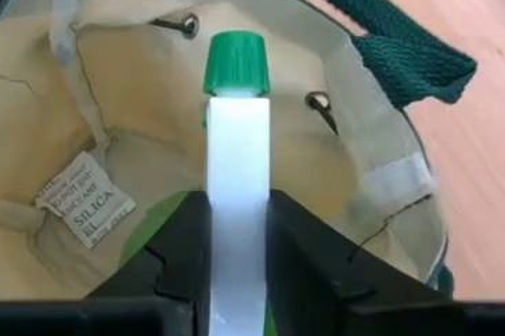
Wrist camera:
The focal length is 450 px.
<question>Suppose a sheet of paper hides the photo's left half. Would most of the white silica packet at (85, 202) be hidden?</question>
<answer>yes</answer>
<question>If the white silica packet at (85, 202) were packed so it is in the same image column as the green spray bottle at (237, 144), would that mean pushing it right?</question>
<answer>yes</answer>
